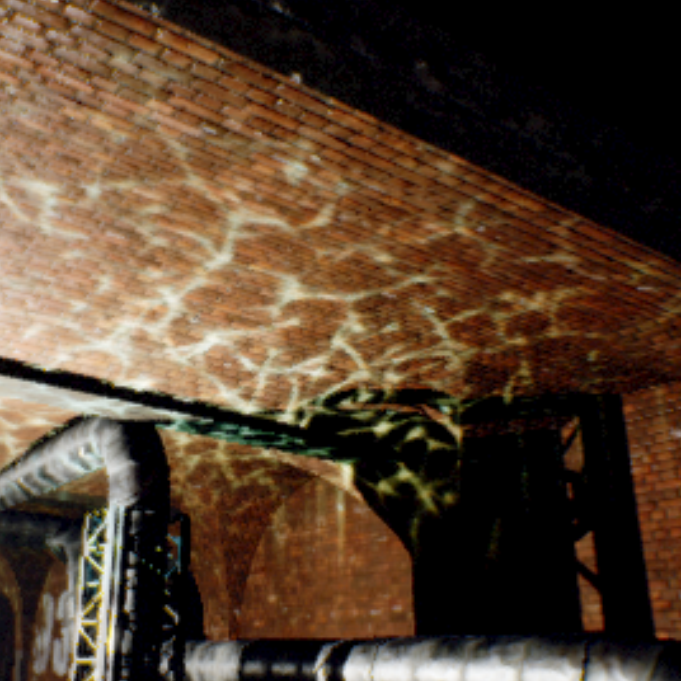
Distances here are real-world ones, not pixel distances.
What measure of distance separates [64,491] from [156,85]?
30.4 feet

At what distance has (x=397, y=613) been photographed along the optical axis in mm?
10550

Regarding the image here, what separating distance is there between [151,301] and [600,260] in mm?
3270

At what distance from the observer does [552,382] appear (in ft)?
28.0

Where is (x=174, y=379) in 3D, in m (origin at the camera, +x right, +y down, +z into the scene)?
(-1.59, 0.37, 7.49)

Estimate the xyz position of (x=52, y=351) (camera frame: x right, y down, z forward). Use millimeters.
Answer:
(-2523, 98, 6765)

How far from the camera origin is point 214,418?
8.01m

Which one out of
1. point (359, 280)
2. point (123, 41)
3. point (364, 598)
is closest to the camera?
point (123, 41)

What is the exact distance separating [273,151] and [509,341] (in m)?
3.70

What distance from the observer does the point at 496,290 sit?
6456 mm

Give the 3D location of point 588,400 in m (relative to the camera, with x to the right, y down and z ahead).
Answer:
(2.50, 0.64, 9.01)

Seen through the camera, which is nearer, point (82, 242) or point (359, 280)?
point (82, 242)

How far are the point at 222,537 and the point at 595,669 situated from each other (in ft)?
27.0

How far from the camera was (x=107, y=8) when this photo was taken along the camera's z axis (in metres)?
3.29

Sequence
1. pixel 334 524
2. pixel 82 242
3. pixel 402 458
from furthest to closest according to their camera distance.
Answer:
pixel 334 524 → pixel 402 458 → pixel 82 242

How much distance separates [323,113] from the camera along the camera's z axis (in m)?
4.02

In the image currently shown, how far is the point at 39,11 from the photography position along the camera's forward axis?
3338 mm

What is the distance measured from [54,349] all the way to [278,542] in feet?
23.0

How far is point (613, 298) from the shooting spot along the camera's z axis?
21.1 ft

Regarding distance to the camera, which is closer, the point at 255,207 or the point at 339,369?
the point at 255,207

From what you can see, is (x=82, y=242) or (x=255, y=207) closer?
(x=255, y=207)

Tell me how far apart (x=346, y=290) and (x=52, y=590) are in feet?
54.6

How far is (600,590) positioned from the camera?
8.57m
